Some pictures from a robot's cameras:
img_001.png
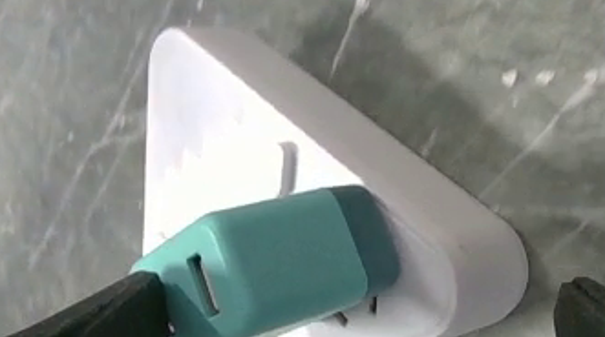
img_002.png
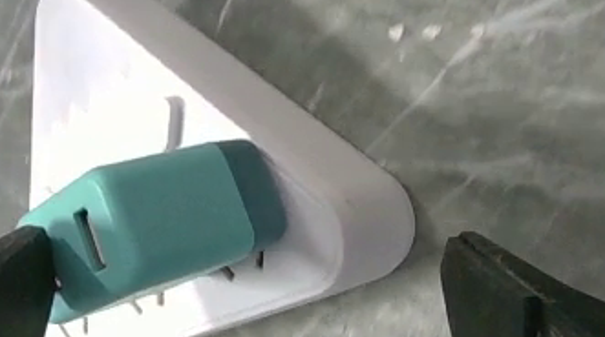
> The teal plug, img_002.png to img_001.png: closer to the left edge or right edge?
right edge
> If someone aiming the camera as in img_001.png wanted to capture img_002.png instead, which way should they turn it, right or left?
right
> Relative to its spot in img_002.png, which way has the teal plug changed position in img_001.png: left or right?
right
